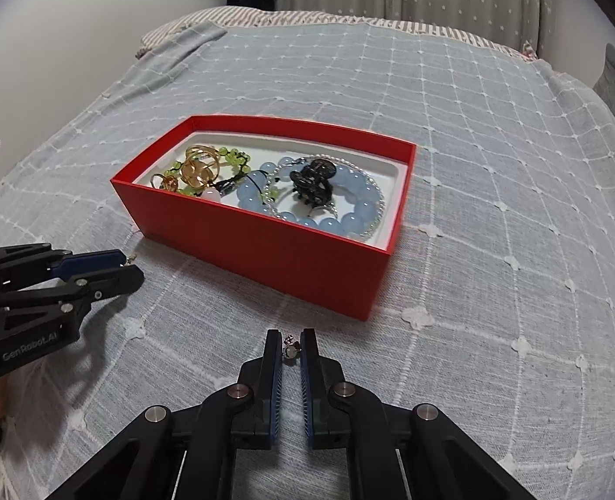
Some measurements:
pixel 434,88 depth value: 447 mm
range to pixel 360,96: 399 mm
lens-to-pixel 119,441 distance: 40 mm
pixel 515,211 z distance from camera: 204 mm
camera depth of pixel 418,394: 109 mm
